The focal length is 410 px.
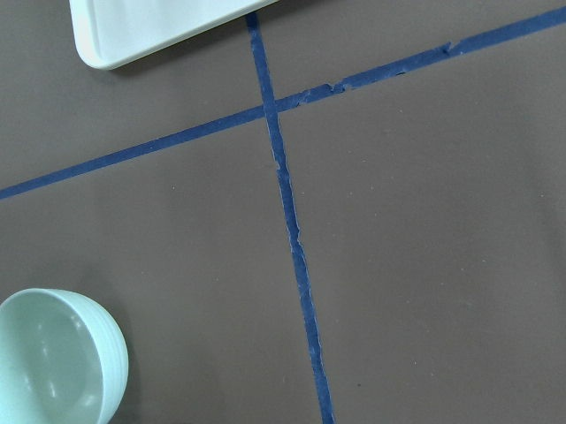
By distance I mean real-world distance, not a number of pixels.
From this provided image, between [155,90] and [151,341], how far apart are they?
219 mm

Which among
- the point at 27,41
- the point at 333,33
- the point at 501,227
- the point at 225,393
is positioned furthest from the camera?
the point at 27,41

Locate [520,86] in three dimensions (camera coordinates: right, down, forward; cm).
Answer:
(14.9, -7.9, 25.8)

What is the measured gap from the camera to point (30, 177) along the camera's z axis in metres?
0.409

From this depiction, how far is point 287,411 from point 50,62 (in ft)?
1.277

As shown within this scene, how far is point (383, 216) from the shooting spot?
0.287 meters

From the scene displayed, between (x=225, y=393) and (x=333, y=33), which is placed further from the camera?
(x=225, y=393)

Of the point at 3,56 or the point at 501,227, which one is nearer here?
the point at 501,227

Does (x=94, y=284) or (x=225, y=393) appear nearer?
(x=225, y=393)

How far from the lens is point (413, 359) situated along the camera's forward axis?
27.9 centimetres

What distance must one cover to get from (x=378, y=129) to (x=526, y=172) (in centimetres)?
9.7

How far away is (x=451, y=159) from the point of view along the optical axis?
27.2 centimetres

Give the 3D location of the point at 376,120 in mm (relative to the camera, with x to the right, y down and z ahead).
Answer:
(65, -64, 289)

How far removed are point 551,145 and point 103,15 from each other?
1.242ft

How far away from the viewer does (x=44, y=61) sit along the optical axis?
1.326ft

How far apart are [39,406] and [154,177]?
0.232 m

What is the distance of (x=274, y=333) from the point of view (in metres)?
0.315

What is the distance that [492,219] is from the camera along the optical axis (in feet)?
0.864

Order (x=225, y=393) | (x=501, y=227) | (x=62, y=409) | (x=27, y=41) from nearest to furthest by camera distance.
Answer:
(x=501, y=227)
(x=225, y=393)
(x=62, y=409)
(x=27, y=41)

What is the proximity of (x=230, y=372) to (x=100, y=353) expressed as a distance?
100 millimetres

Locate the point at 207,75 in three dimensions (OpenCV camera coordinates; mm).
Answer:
(-63, -112, 338)

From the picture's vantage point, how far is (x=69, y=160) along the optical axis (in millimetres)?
391

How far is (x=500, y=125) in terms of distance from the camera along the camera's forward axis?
26.2 centimetres
